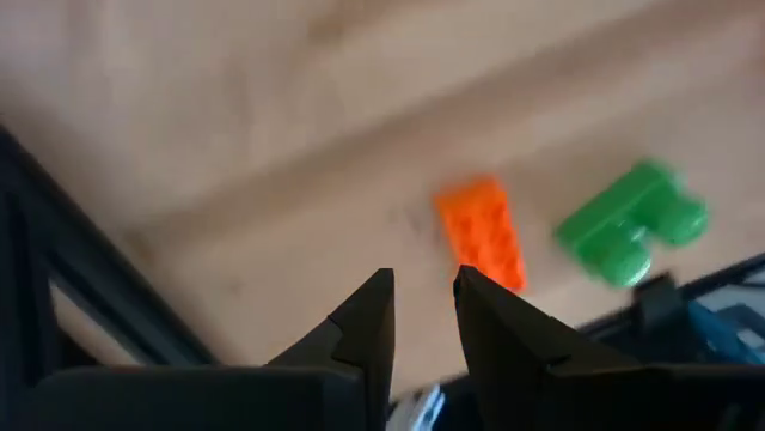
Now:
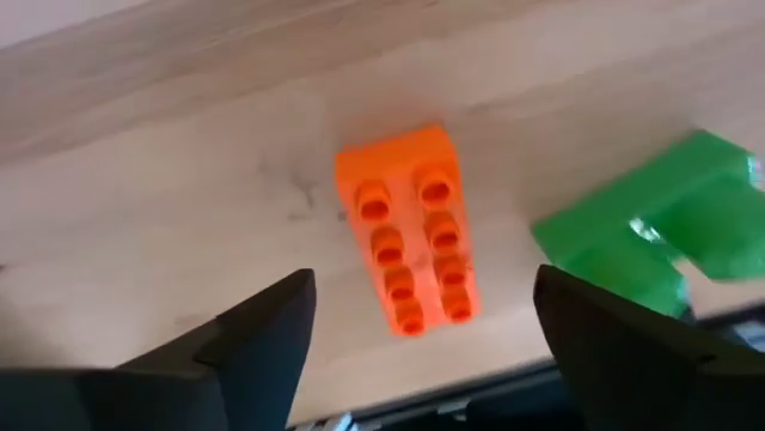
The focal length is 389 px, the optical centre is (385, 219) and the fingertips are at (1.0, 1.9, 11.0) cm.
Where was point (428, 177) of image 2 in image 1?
[488, 209]
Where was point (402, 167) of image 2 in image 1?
[473, 203]
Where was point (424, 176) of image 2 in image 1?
[486, 208]
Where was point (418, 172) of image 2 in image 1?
[483, 206]
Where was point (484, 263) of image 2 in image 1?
[527, 256]
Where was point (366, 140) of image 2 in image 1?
[446, 187]
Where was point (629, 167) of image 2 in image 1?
[608, 184]
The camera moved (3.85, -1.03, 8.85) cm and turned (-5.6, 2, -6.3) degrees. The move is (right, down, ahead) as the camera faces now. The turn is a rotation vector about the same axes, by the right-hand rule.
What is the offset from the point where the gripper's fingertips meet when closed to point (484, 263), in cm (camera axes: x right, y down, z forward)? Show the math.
Same point in image 1: (527, 256)
Lens distortion: small
Without the rotation = (527, 256) rotated by (5.6, -2, 6.3) degrees = (508, 232)
Disparity in y = 232 - 263 = -31 px
Pixels from centre = 232 - 219 = 13 px
Depth = (focal length · move down - pixels from centre · move ahead) / disparity = (389 · (-1.03) - 13 · 8.85) / (-31) = (-400.67 - 115.05) / (-31) = -515.72 / (-31) = 16.6 cm
Right of the camera = (x - centre x) · depth / focal length = (484 - 385) · 16.6 / 389 = 4.2 cm
Down from the camera = (y - centre y) · depth / focal length = (263 - 219) · 16.6 / 389 = 1.9 cm
Offset = (right, down, depth) - fingertips = (4.2, 1.9, 16.6) - (1.0, 1.9, 11.0) = (3.2, 0.0, 5.6) cm
Between the fingers? no
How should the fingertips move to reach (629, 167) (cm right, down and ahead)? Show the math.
Same point in image 1: (608, 184)
Lens distortion: small, but the point shifts too little to triangulate reliably
Depth ≈ 15.2 cm
Right of the camera = (x - centre x) · depth / focal length = (629 - 385) · 15.2 / 389 = 9.5 cm
Down from the camera = (y - centre y) · depth / focal length = (167 - 219) · 15.2 / 389 = -2.0 cm
Offset = (right, down, depth) - fingertips = (9.5, -2.0, 15.2) - (1.0, 1.9, 11.0) = (8.5, -3.9, 4.2) cm
Between the fingers? no
